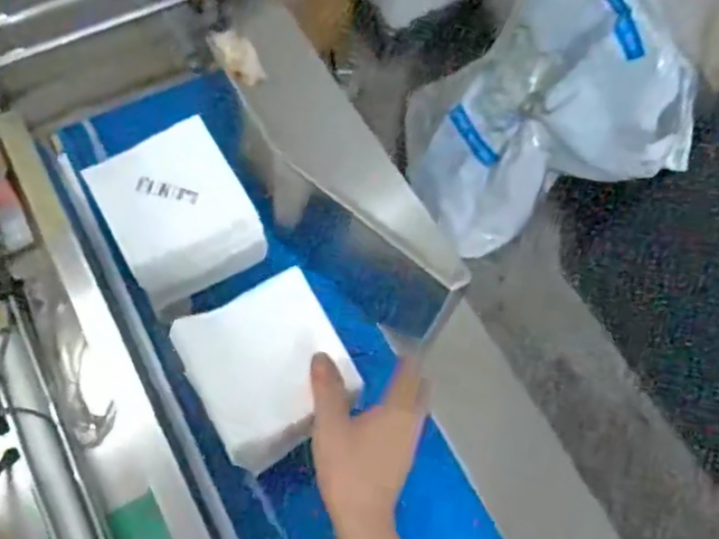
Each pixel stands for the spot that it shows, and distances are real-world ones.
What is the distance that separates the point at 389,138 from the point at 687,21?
617 mm

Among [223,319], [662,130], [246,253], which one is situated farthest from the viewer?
[662,130]

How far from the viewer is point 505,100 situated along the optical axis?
1369 millimetres

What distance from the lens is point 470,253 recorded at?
148.1 centimetres

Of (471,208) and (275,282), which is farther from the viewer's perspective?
(471,208)

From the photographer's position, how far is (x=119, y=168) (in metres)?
0.60

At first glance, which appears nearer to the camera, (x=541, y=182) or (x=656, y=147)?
(x=656, y=147)

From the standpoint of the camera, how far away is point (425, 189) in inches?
58.55

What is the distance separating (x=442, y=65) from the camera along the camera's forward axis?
4.822 ft

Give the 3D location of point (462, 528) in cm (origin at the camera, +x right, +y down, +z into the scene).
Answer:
(8.7, 22.2, 61.5)

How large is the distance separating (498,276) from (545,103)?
1.219 ft

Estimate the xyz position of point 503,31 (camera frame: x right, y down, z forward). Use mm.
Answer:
(269, -445, 1355)

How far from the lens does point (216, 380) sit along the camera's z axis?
567 millimetres

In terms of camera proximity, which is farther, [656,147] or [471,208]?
[471,208]

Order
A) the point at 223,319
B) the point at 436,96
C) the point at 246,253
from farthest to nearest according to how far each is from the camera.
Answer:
1. the point at 436,96
2. the point at 246,253
3. the point at 223,319

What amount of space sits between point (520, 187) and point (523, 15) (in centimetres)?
31.9

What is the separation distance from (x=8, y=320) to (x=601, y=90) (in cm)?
103.8

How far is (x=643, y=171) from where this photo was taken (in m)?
1.22

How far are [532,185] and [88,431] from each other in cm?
106.0

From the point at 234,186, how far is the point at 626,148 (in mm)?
853

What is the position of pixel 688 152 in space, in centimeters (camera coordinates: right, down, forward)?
(51.5, -18.4, 115.8)

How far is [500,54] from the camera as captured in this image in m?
1.36

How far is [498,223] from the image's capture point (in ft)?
4.79
